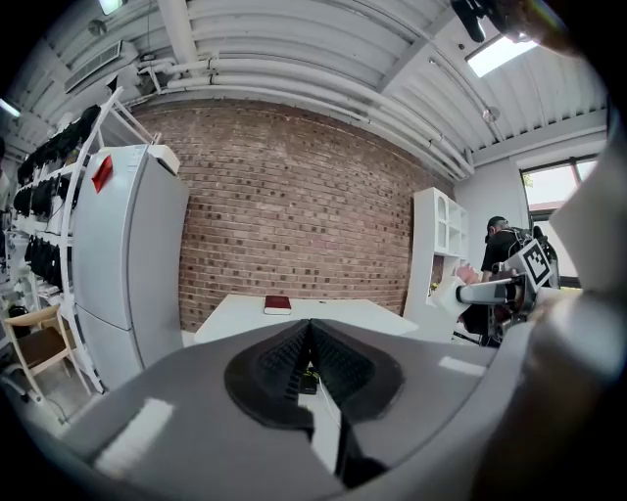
### Tell me how far into the scene the spot at (390,189) sits, measured from the camera.
1.461 m

### What is the distance between the camera and the spot at (387,237)?
1.432 m

### table visible? (yes/no)
yes

